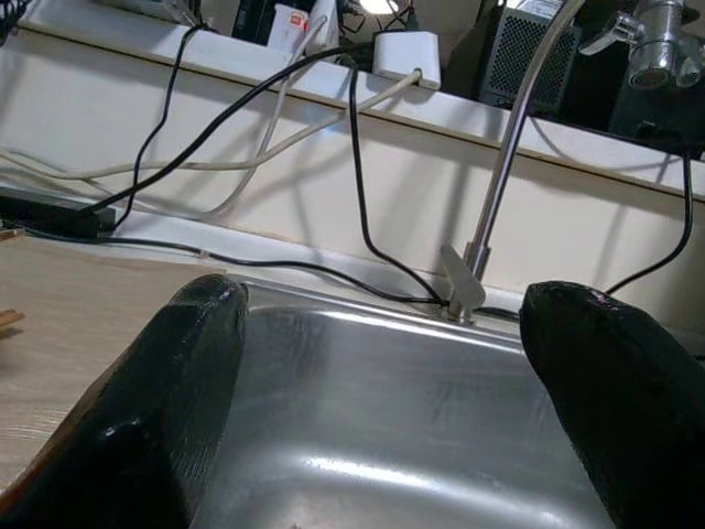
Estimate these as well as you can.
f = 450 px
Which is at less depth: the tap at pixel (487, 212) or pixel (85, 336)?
It looks like pixel (85, 336) is nearer.

